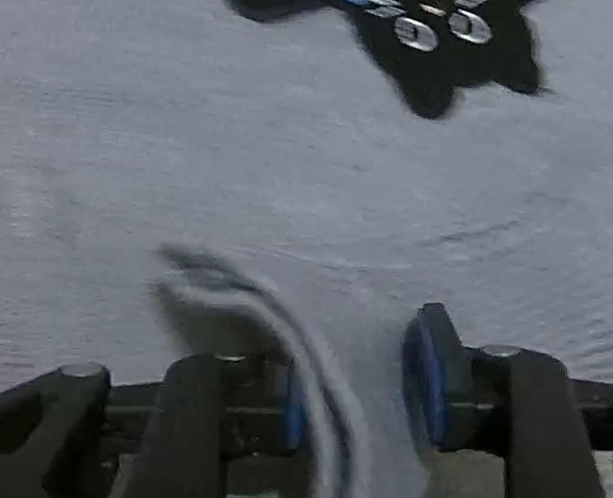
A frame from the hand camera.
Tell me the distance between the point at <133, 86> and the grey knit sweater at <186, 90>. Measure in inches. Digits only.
0.8
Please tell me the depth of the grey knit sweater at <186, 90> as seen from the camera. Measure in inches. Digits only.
9.5
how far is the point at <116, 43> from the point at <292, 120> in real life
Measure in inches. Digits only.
2.8
